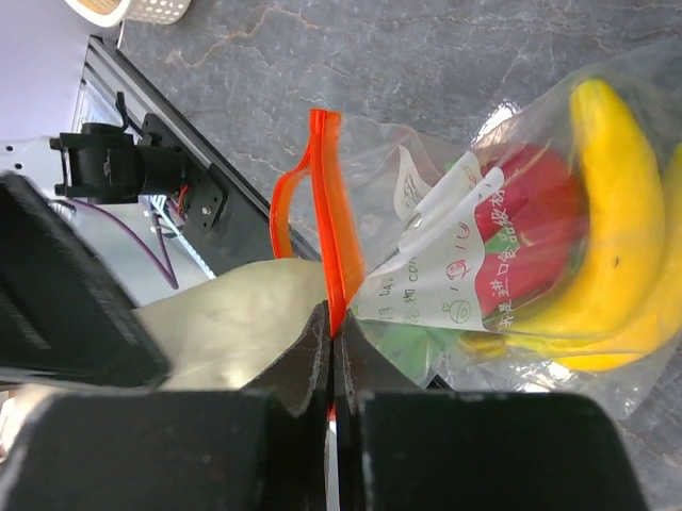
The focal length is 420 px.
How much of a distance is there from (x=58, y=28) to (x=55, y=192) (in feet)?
1.220

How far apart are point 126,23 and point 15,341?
0.637m

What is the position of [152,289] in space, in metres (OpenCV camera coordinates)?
(-0.289, 0.050, 0.644)

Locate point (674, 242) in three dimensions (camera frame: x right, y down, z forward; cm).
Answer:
(19.5, -0.8, 24.0)

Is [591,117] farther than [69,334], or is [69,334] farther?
[591,117]

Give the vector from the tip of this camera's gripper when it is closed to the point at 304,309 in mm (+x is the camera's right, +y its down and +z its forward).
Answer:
(-11, -1, 8)

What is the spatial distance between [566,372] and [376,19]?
1.084 feet

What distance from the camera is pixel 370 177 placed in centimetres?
38.9

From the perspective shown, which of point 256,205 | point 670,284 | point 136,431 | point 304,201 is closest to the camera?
point 136,431

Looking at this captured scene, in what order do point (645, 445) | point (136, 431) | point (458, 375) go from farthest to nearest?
point (458, 375)
point (645, 445)
point (136, 431)

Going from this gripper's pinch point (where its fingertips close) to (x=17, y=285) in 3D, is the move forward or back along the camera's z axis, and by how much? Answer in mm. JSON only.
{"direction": "back", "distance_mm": 19}

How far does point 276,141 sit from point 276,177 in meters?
0.039

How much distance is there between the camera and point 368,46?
1.233 ft

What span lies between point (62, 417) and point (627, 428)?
36.3 centimetres

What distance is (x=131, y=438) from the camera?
0.032 meters

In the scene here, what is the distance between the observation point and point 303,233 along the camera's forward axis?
449mm

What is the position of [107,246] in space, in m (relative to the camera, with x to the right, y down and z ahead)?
(-0.401, -0.018, 0.716)

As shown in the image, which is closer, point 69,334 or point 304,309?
point 69,334

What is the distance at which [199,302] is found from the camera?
15.8cm

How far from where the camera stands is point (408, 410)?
0.033m

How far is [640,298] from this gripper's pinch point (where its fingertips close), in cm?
19.9

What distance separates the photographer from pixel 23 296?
5.10 inches

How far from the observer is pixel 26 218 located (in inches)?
5.28

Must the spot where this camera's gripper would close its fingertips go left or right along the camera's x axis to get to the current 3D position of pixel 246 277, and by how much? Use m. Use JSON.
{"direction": "left", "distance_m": 0.034}

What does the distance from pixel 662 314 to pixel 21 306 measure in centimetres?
31.8

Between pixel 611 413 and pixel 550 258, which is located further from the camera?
pixel 611 413

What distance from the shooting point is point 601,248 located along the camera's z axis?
244 mm
